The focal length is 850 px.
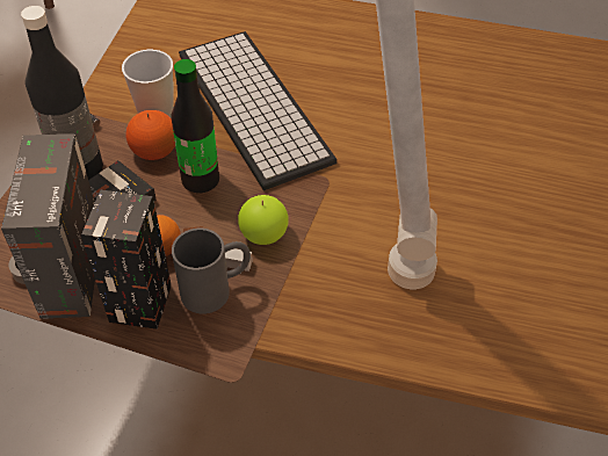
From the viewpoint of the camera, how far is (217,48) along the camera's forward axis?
60.13 inches

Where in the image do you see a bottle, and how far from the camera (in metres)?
(194, 132), 1.230 metres

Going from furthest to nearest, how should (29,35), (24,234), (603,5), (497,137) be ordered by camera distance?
(603,5) → (497,137) → (29,35) → (24,234)

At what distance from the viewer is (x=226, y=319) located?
1.19 meters

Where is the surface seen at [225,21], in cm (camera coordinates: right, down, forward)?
(-14.7, -38.7, 159.9)

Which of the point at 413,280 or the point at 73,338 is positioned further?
the point at 73,338

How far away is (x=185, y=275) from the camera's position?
3.706 feet

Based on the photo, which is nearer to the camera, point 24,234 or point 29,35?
point 24,234

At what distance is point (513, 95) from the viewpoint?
1474mm

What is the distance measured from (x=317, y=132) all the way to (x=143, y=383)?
737 mm

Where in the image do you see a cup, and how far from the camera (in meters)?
(150, 71), 1.407 meters

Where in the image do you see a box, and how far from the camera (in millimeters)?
(128, 258), 1055 millimeters

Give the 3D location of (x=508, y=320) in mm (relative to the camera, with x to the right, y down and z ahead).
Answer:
(286, 129, 1188)

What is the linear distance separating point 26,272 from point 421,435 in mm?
948

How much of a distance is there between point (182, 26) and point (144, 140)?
36.1 centimetres

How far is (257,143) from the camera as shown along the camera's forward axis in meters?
1.38

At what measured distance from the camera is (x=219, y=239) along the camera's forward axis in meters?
1.14

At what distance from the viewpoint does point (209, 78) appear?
1.47 metres

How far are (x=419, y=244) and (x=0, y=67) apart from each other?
1716 millimetres

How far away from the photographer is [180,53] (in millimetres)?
1520
